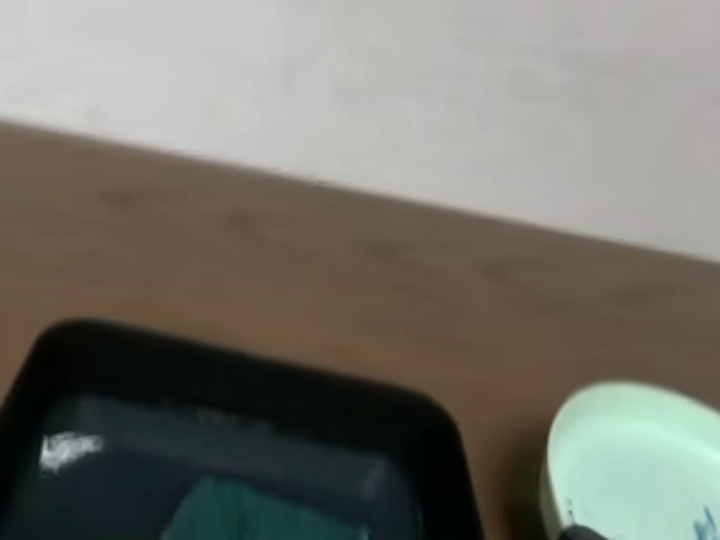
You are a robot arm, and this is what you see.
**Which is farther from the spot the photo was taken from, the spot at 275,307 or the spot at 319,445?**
I think the spot at 275,307.

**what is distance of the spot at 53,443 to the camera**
That's 11.6 inches.

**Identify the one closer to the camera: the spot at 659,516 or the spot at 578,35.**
The spot at 659,516 is closer.

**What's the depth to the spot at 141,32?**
Approximately 21.1 inches.

